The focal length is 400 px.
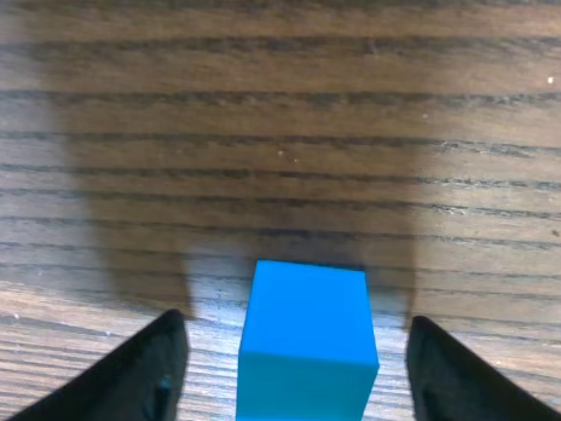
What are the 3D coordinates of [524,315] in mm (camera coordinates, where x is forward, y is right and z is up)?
(97, 62, -27)

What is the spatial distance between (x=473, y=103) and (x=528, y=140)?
0.047 ft

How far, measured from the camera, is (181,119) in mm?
78

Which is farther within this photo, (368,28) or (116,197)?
(116,197)

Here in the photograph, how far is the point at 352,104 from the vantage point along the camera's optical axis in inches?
2.93

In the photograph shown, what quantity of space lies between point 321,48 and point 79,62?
45 millimetres

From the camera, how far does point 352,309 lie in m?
0.08

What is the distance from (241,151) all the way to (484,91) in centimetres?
4.7

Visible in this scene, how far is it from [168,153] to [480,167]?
64mm

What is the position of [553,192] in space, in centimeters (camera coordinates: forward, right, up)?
(8.0, 5.7, 0.4)

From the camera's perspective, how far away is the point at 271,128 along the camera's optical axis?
7.8 cm

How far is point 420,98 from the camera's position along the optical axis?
0.07m

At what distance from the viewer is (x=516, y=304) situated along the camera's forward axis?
96 millimetres

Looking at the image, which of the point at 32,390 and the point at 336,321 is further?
the point at 32,390

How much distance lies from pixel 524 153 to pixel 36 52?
0.10m

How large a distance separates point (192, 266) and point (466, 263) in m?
0.07

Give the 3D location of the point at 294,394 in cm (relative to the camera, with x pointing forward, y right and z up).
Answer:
(7.5, 0.3, -3.5)

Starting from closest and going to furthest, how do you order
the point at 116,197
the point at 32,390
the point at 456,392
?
the point at 456,392 → the point at 116,197 → the point at 32,390

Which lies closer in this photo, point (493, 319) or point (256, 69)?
point (256, 69)

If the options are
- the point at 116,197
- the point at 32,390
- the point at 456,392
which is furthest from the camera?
the point at 32,390

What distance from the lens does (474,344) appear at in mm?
104

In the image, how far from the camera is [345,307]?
0.08 meters

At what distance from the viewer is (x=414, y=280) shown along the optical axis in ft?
0.31
